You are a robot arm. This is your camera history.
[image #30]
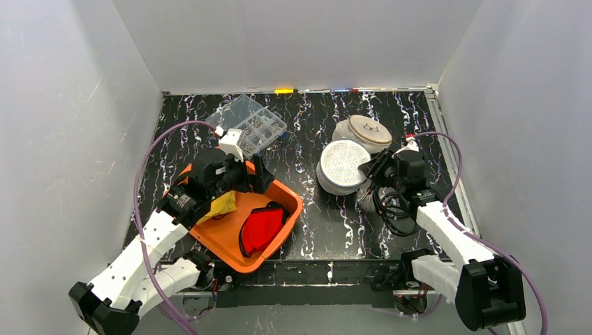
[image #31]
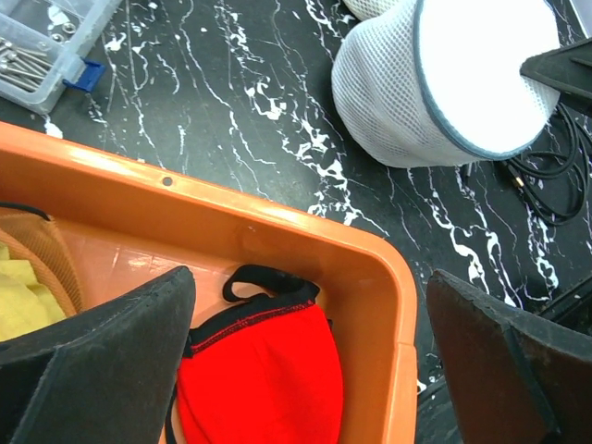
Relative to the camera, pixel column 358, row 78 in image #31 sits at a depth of 349 millimetres.
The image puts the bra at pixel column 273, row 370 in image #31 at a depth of 309 millimetres.
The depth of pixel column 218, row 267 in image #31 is 343 millimetres.
